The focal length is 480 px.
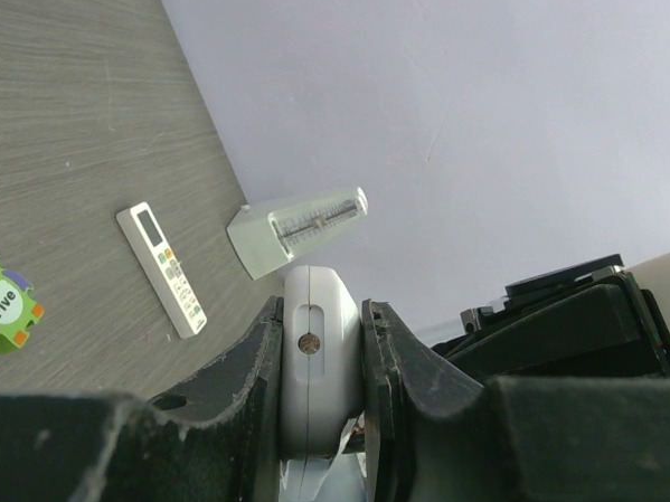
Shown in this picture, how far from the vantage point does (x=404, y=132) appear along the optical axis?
789 millimetres

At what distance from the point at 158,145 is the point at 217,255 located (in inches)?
6.36

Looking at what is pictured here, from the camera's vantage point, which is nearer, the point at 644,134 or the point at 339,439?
the point at 339,439

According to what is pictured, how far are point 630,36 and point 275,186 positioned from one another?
59.8 centimetres

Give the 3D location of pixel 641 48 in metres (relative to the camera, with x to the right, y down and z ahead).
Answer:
(0.461, -0.305, 0.711)

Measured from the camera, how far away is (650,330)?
174 mm

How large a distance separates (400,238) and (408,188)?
8.9 centimetres

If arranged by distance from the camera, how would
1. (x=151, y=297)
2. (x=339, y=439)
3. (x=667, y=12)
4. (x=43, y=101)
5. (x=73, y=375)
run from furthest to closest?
(x=667, y=12), (x=151, y=297), (x=43, y=101), (x=73, y=375), (x=339, y=439)

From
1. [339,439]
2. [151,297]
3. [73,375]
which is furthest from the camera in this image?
[151,297]

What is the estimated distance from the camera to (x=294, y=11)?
2.494 ft

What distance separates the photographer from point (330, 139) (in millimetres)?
807

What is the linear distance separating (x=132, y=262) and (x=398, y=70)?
50.8 cm

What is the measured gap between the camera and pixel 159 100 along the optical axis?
0.647 m

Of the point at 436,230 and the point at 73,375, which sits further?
the point at 436,230

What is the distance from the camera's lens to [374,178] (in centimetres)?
81.6

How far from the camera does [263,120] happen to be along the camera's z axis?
0.812m

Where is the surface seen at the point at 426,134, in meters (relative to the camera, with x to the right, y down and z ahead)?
(0.150, -0.190, 0.785)

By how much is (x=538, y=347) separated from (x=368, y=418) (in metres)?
0.108

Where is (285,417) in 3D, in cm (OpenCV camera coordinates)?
(-1.1, 3.7, 10.8)

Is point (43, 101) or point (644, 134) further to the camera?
point (644, 134)

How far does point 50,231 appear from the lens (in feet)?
1.317

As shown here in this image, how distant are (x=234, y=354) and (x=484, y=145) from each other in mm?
755

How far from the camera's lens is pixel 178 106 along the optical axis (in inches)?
27.26
